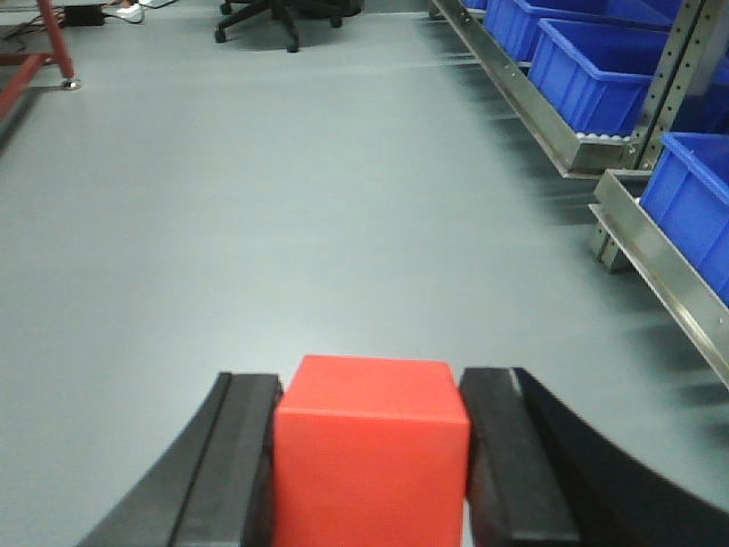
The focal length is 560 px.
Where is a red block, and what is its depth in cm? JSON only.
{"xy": [370, 432], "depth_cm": 10.2}
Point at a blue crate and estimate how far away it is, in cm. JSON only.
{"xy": [685, 198], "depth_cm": 111.3}
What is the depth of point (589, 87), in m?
1.383
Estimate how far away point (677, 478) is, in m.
1.115
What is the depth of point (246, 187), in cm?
186.3
